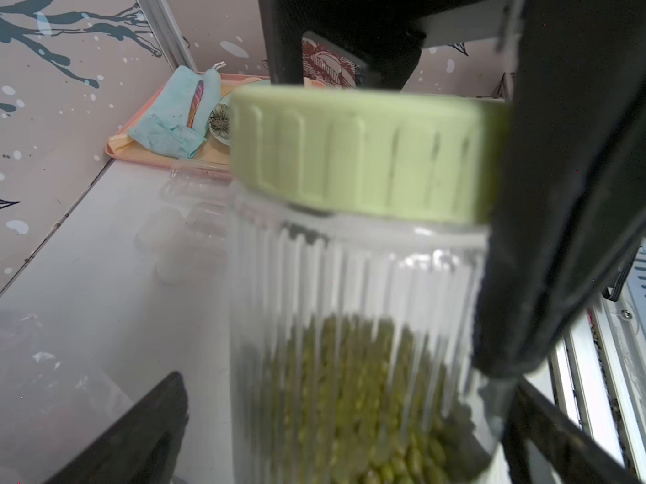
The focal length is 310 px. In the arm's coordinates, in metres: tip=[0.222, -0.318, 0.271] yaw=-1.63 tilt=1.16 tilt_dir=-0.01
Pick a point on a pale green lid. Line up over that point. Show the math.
Pale green lid: pixel (363, 149)
Spot straight below the gripper: (367, 449)
Offset right in the image ≈ 0.013 m
Offset up in the image ≈ 0.012 m
Image right, in the arm's axes = (cos(yaw), sin(yaw)) = (cos(-1.63), sin(-1.63)) = (-0.059, -0.998)
Image up, in the arm's axes = (-sin(yaw), cos(yaw)) = (0.998, -0.059)
Move = offset right × image right + offset up × image up = 0.013 × (-0.059, -0.998) + 0.012 × (0.998, -0.059) = (0.011, -0.014) m
New position = tip + move = (0.222, -0.318) + (0.011, -0.014) = (0.233, -0.332) m
Length of the move = √(0.011² + (-0.014)²) = 0.018 m
Lined up before the move (within 0.02 m)? 0.018 < 0.02, so yes
